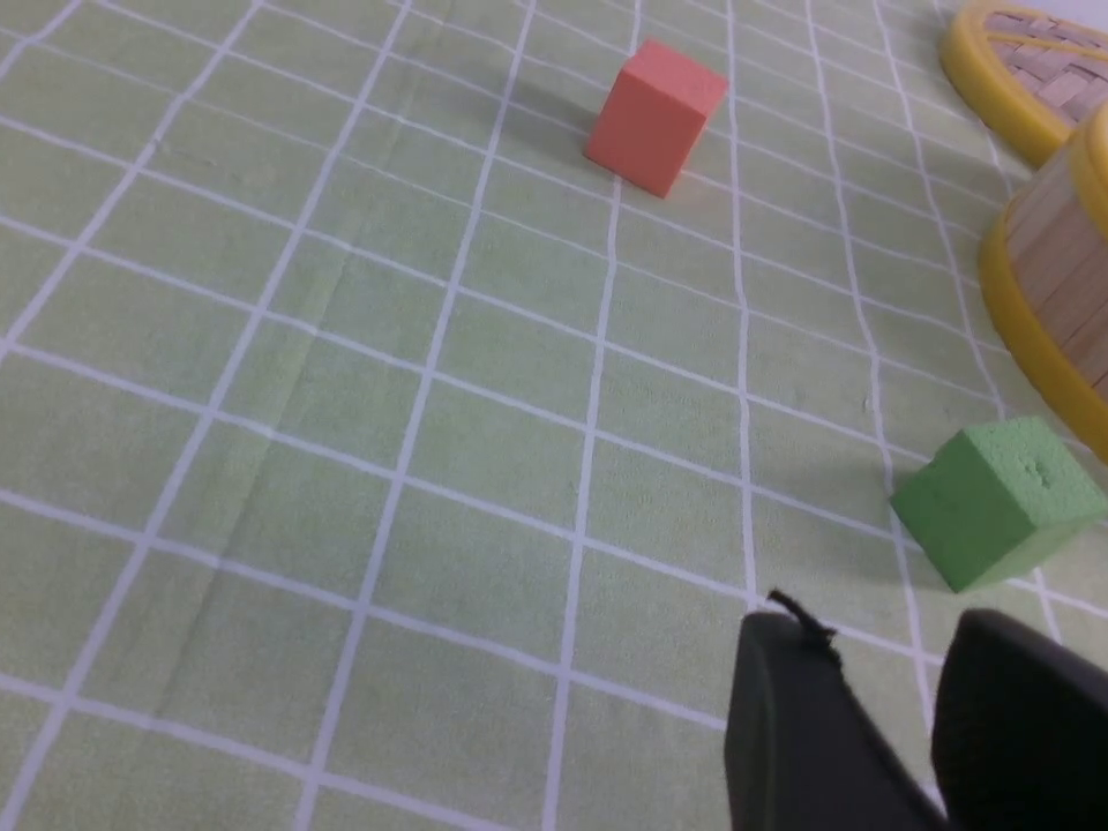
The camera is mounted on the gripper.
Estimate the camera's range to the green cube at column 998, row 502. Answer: The green cube at column 998, row 502 sits about 11.0 inches away.
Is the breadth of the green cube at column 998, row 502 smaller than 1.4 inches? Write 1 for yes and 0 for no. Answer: 0
